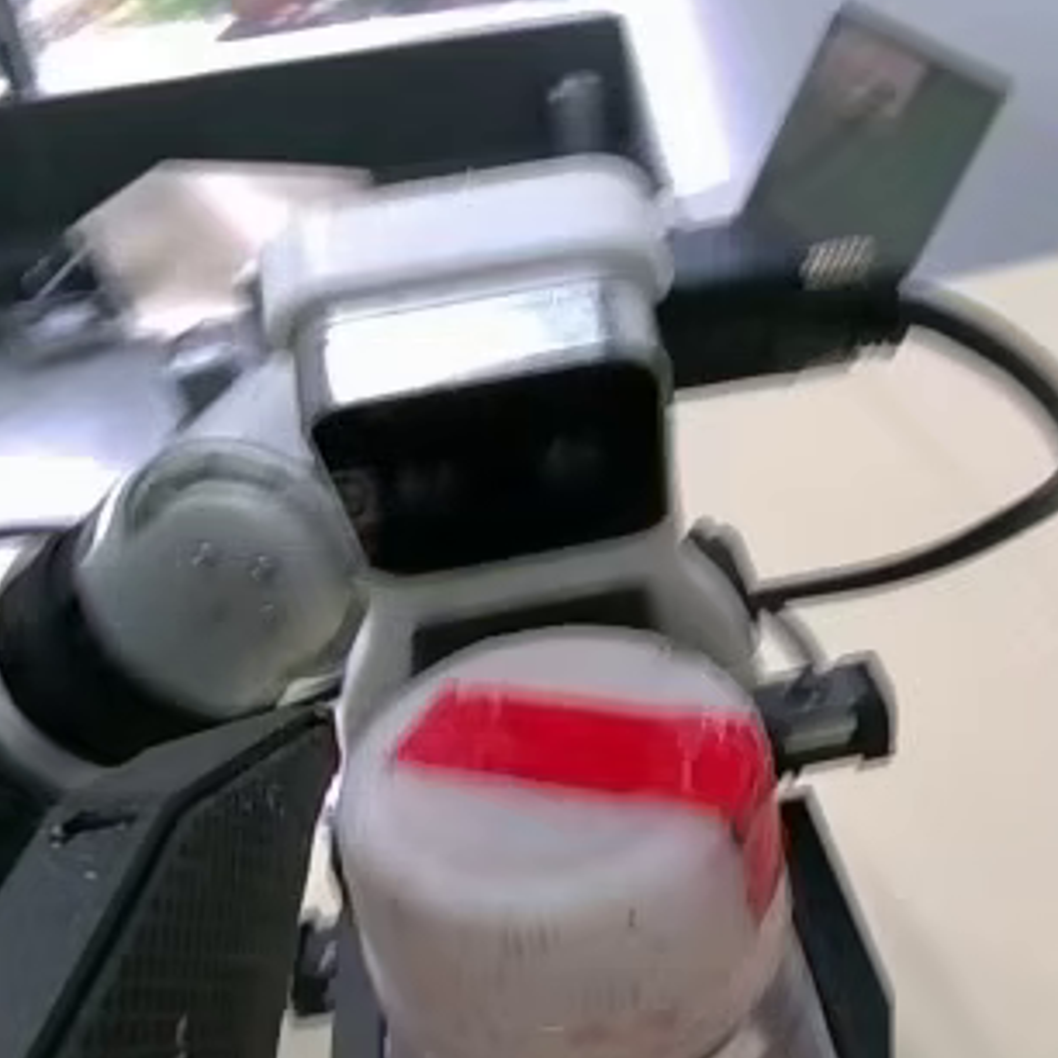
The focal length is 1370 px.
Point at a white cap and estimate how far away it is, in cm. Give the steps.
Position in the image: (554, 810)
Edges: (351, 899), (777, 828)
Span in pixels = sqrt((777 - 351)^2 + (899 - 828)^2) = 432 px
Physical span ≈ 3.2 cm
Distance = focal length * physical span / span in pixels = 1370 * 3.2 / 432 = 10.1 cm
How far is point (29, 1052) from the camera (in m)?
0.06
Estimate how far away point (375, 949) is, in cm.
10.5
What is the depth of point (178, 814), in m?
0.08
